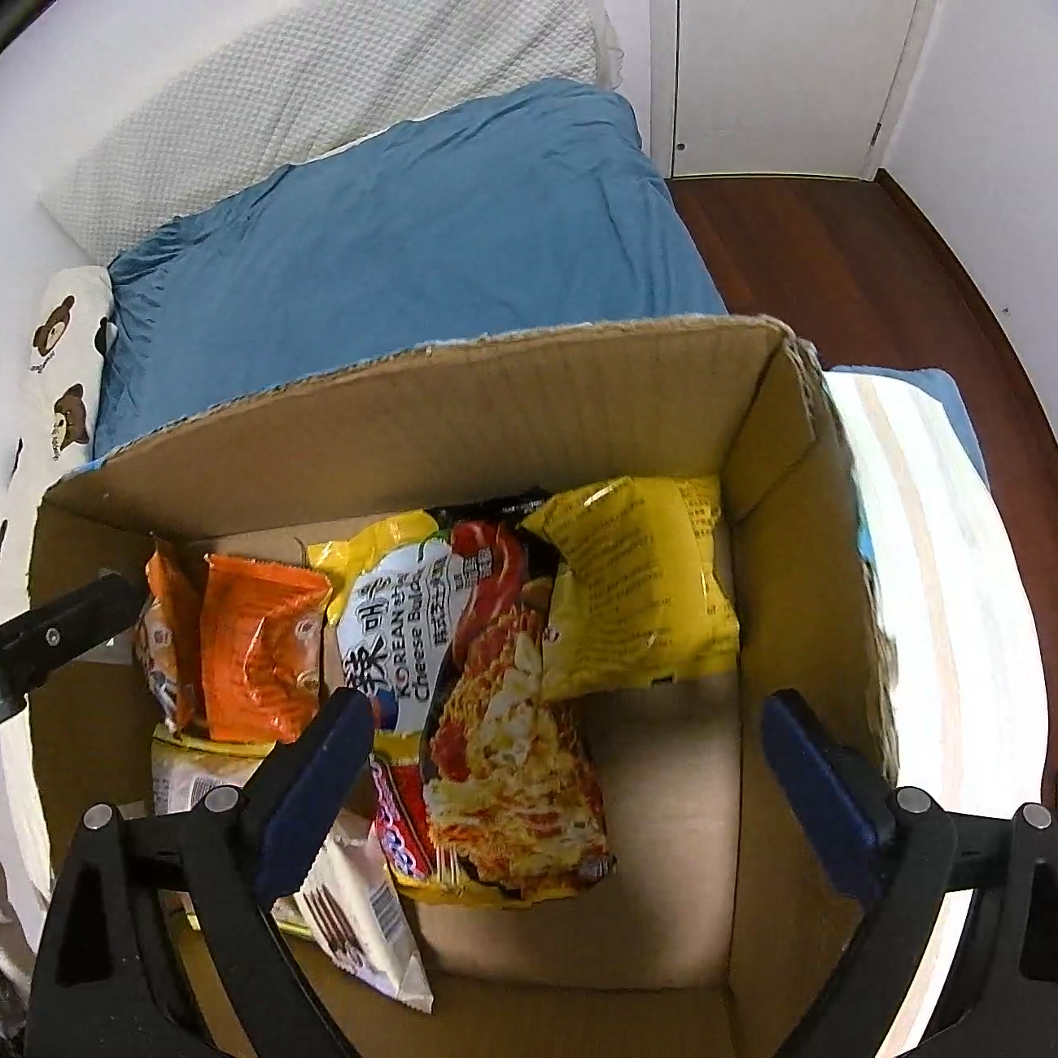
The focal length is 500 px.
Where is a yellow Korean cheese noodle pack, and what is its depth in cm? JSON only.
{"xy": [643, 611], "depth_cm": 17.6}
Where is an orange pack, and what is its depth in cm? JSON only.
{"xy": [264, 611], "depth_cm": 20.5}
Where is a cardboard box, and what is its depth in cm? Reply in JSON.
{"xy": [715, 934], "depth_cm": 18.3}
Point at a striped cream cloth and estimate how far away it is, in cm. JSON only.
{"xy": [968, 703], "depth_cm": 18.3}
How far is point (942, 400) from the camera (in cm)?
27.6
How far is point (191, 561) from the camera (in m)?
0.257
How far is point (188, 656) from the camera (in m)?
0.206
